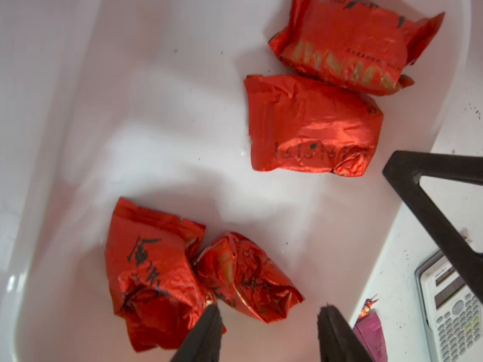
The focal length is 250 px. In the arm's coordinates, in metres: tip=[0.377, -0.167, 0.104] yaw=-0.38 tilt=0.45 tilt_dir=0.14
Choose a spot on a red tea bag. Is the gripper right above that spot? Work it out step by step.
Red tea bag: pixel (234, 268)
Spot straight below the gripper: (226, 240)
Error right in the picture: about 0.001 m
Error up in the picture: about -0.011 m
Picture right, in the arm's axes = (cos(yaw), sin(yaw)) = (cos(-0.38), sin(-0.38)) = (0.929, -0.371)
Picture up, in the arm's axes = (-sin(yaw), cos(yaw)) = (0.371, 0.929)
Move = error right * picture right + error up * picture up = 0.001 * (0.929, -0.371) + (-0.011) * (0.371, 0.929) = (-0.003, -0.011) m
New position = tip + move = (0.377, -0.167) + (-0.003, -0.011) = (0.374, -0.178) m
Distance to move = sqrt((-0.003)^2 + (-0.011)^2) = 0.011 m
Lined up (within 0.02 m)? 0.011 < 0.02, so yes
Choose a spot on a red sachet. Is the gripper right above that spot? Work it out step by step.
Red sachet: pixel (314, 123)
Spot straight below the gripper: (226, 240)
Error right in the picture: about 0.051 m
Error up in the picture: about 0.064 m
Picture right, in the arm's axes = (cos(yaw), sin(yaw)) = (cos(-0.38), sin(-0.38)) = (0.929, -0.371)
Picture up, in the arm's axes = (-sin(yaw), cos(yaw)) = (0.371, 0.929)
Move = error right * picture right + error up * picture up = 0.051 * (0.929, -0.371) + 0.064 * (0.371, 0.929) = (0.071, 0.041) m
New position = tip + move = (0.377, -0.167) + (0.071, 0.041) = (0.448, -0.126) m
Distance to move = sqrt(0.071^2 + 0.041^2) = 0.082 m
Lined up (within 0.02 m)? 0.082 >= 0.02, so no
